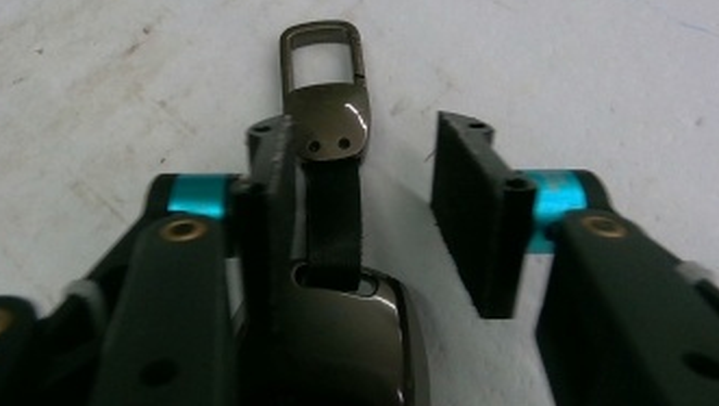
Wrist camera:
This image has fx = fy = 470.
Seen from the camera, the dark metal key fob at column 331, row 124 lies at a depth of 10 cm.
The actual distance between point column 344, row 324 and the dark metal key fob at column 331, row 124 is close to 4 cm.
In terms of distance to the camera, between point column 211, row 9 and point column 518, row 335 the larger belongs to point column 211, row 9.
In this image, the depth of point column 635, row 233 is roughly 7 cm.
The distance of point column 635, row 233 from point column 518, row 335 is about 4 cm.
